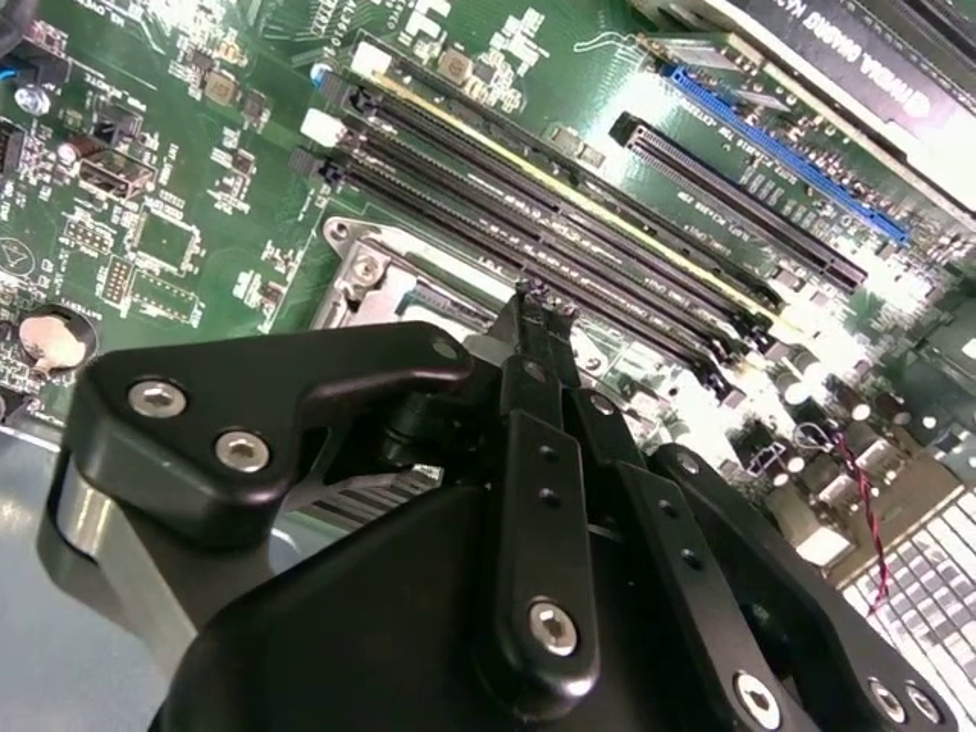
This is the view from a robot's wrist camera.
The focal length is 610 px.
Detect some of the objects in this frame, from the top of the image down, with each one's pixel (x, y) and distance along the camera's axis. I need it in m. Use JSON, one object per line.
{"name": "green computer motherboard", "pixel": [191, 162], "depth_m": 0.172}
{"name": "red and black wire", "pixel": [859, 475], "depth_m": 0.197}

